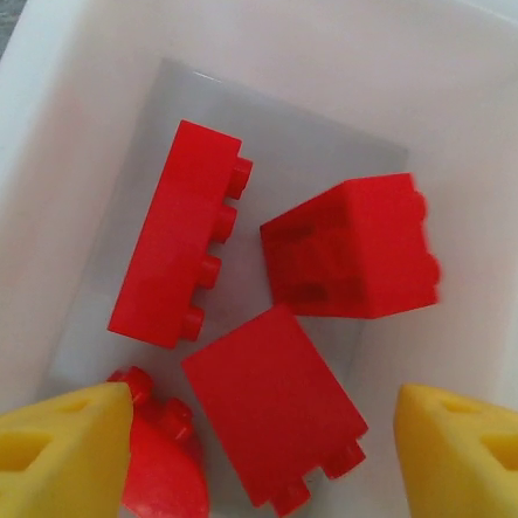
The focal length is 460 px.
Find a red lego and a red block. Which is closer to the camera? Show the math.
Red lego: pixel (346, 254), depth: about 10.9 cm
Red block: pixel (206, 172), depth: about 13.1 cm
Depths: 10.9 < 13.1
Answer: red lego
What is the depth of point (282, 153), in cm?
16.8
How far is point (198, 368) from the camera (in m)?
0.125
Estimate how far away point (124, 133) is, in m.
0.152
